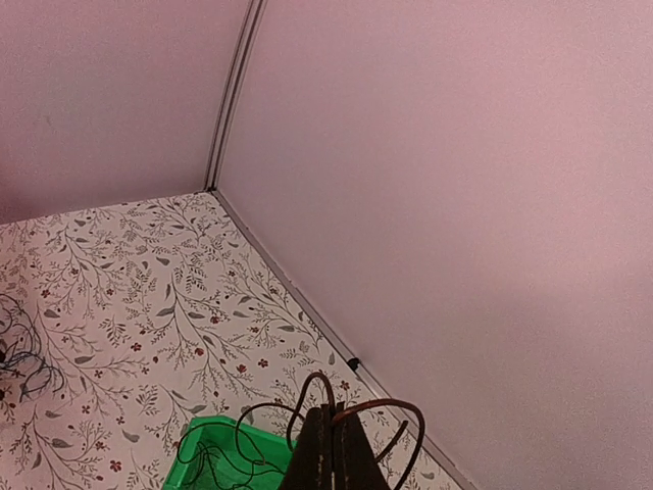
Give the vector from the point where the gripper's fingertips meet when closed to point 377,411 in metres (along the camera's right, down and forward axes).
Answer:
(0.082, 0.238, 0.452)

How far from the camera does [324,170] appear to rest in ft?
2.04

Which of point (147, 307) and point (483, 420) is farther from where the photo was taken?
point (147, 307)

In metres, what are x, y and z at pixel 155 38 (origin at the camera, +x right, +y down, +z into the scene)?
(-0.365, -0.431, 0.586)

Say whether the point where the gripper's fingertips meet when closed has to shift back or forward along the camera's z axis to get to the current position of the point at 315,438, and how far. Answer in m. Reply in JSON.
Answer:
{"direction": "back", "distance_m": 0.019}

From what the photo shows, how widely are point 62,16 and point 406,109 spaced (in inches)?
26.02

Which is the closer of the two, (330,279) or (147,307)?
(147,307)

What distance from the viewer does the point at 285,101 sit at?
2.187 ft

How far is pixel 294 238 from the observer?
0.72 m

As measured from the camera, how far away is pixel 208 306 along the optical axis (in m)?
0.60

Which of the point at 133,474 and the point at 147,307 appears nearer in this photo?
the point at 133,474

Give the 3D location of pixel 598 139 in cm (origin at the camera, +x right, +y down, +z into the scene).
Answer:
(30.5, -11.6, 29.9)

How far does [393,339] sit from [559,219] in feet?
1.10

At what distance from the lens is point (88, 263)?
1.836 ft

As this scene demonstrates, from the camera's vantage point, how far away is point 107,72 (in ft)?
1.86

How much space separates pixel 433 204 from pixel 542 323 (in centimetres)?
22.4

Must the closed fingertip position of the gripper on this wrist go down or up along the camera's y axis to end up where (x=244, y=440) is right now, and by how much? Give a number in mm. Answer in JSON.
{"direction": "down", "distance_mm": 206}

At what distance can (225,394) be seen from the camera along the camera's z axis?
1.579 ft

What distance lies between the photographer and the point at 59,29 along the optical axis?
0.44 meters

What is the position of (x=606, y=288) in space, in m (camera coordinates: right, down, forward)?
(0.329, 0.054, 0.317)

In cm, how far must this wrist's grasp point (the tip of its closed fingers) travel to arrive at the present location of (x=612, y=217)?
39.2

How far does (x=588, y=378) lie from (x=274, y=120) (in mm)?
720

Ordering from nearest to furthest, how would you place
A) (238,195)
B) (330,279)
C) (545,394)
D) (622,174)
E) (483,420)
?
1. (622,174)
2. (545,394)
3. (483,420)
4. (330,279)
5. (238,195)

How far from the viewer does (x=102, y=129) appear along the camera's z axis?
0.64 meters

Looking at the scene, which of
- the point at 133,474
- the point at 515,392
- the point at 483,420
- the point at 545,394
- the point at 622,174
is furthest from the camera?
the point at 483,420

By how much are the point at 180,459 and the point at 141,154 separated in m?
0.68

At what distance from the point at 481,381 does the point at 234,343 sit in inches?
15.93
